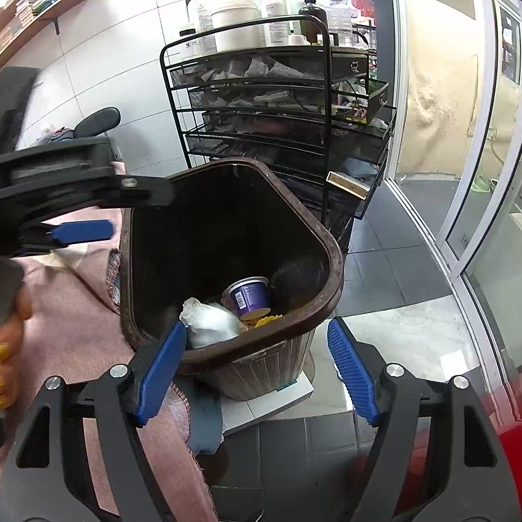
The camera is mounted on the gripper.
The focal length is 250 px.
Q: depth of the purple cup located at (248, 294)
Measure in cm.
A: Depth: 46.1 cm.
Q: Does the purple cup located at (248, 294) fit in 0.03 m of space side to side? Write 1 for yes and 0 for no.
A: 0
